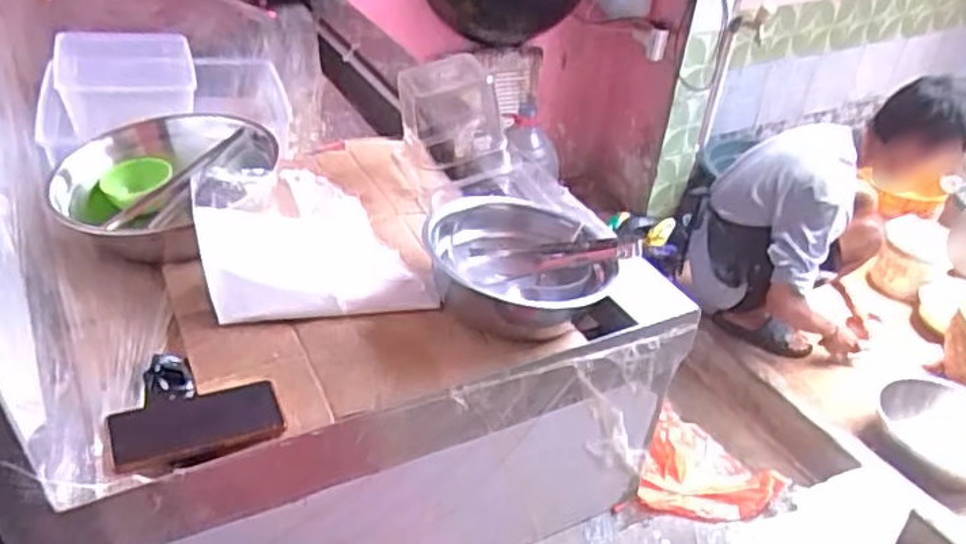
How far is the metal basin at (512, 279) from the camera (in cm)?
98.9
